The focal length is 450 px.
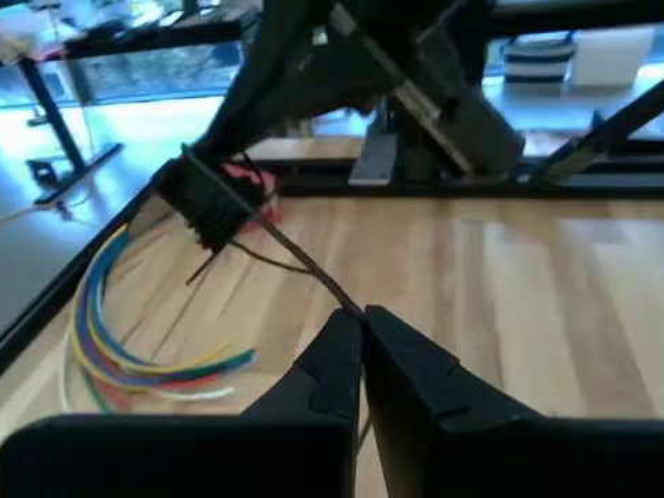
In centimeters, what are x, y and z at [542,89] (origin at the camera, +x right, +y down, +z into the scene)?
(131.3, -99.7, 285.7)

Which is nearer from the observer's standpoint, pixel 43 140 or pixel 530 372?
pixel 530 372

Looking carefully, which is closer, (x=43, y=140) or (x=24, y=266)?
(x=24, y=266)

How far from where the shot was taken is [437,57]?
0.618 feet

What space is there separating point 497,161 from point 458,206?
1.209ft

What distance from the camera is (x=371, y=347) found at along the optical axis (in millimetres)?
86

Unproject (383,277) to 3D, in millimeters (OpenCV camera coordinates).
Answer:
(52, 29, 458)

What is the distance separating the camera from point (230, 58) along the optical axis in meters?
3.437

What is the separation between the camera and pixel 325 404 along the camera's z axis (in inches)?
2.37

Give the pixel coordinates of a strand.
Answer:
(306, 263)

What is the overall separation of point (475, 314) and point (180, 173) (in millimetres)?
306

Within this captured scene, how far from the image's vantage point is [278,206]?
561 mm

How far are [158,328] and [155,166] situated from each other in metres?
2.672

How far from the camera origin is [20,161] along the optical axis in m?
3.175

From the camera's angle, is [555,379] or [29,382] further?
[29,382]

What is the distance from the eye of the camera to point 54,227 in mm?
2351

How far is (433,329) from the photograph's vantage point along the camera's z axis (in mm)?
396

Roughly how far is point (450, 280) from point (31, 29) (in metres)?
2.272
